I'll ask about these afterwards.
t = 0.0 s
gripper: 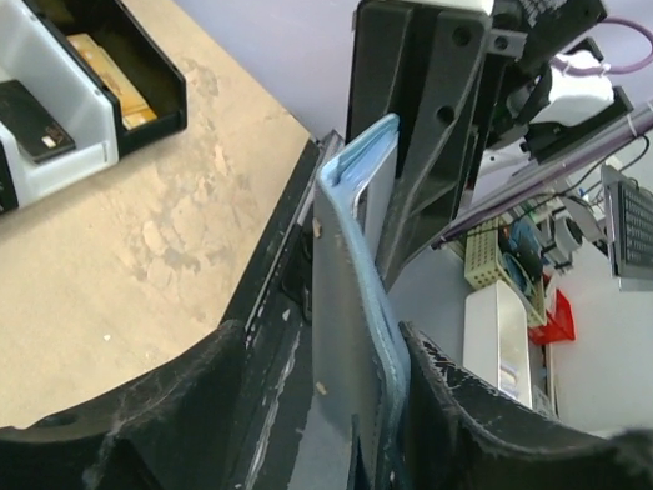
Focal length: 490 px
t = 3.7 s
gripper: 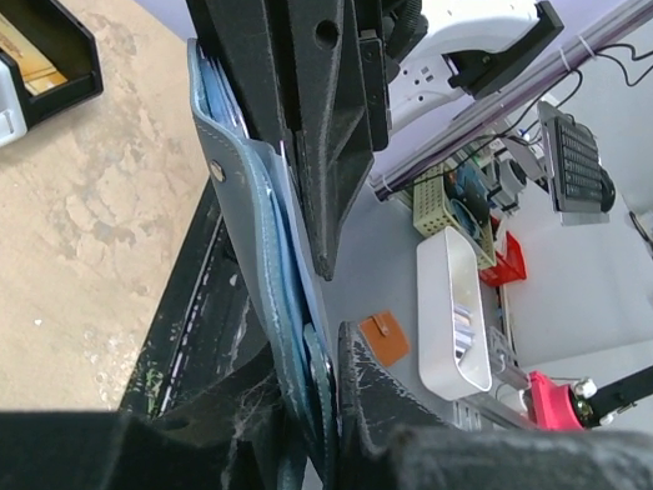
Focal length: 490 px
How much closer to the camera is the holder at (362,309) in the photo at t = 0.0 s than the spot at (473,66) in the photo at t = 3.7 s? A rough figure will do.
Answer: 38 centimetres
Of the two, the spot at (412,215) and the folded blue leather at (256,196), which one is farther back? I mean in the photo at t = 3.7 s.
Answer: the spot at (412,215)
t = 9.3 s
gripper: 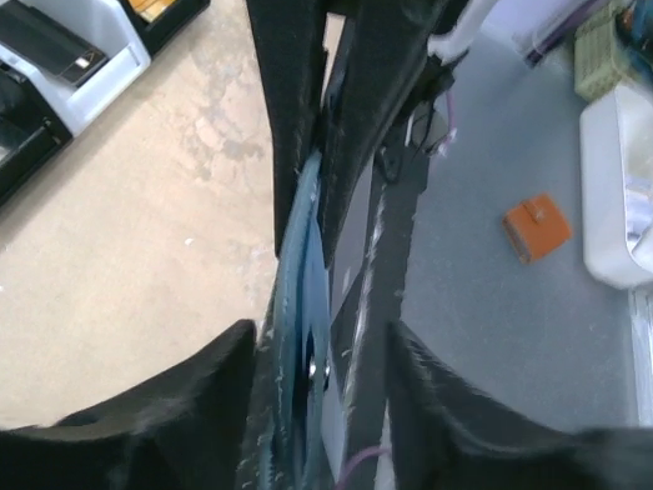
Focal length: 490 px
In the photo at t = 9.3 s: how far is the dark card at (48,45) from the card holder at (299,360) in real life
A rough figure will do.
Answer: 53 centimetres
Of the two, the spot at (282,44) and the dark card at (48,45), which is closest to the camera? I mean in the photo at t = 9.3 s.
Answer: the spot at (282,44)
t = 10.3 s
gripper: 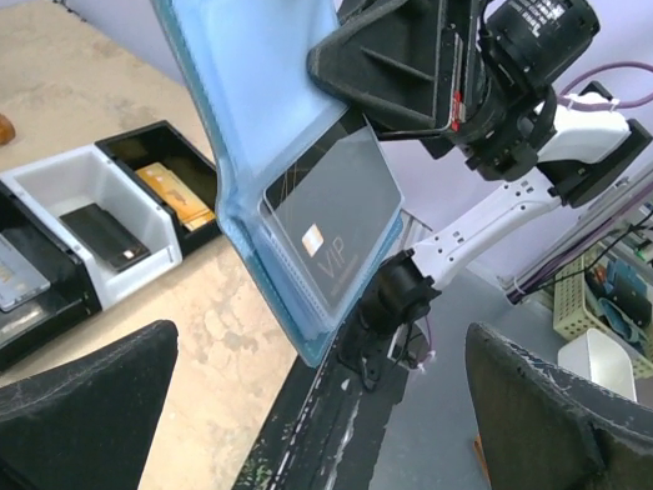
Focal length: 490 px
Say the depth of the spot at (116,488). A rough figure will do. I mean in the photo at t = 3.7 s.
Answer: 3 centimetres
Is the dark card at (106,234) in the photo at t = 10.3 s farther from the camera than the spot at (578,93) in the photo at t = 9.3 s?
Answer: nope
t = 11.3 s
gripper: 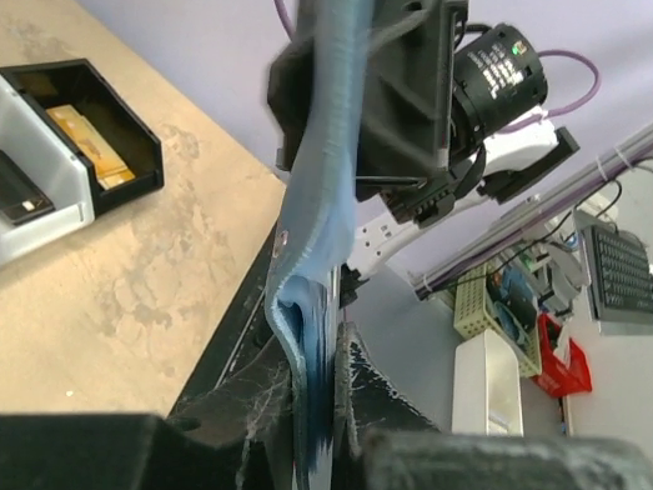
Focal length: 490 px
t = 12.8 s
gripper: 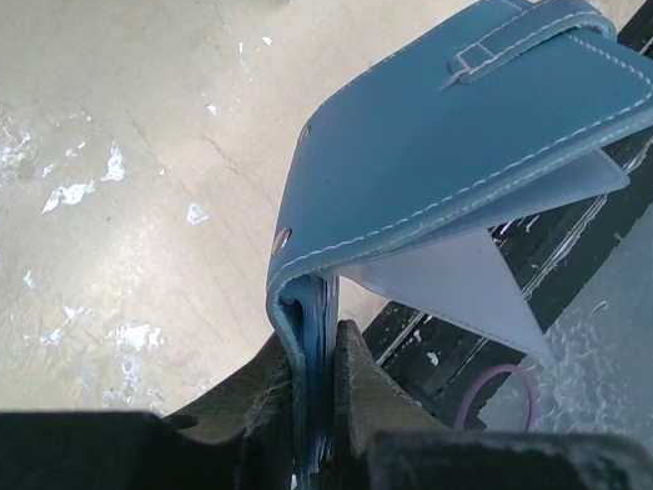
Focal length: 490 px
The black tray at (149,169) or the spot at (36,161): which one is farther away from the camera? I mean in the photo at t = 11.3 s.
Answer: the black tray at (149,169)
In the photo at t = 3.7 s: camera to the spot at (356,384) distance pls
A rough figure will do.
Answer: 9 centimetres
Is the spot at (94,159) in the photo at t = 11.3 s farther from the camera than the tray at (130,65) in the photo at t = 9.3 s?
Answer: yep
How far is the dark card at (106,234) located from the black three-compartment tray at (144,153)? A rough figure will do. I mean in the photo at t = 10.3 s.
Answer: 14 centimetres
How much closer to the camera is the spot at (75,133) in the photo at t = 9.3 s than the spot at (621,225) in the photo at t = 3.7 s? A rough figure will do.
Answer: 243 centimetres
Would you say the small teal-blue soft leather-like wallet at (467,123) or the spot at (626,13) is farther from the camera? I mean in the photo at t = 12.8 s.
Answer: the spot at (626,13)
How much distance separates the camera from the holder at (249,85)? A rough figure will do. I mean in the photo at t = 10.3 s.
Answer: 15 centimetres
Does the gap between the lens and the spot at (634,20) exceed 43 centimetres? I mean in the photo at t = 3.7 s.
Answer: yep
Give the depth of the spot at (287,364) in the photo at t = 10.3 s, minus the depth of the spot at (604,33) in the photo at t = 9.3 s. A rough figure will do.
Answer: -18 centimetres
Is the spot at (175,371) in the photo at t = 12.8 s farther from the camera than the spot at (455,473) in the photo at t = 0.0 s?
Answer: yep
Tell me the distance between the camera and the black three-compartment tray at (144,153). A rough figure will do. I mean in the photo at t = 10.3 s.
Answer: 71 centimetres
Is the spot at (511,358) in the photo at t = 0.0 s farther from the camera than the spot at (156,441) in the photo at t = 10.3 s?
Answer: yep
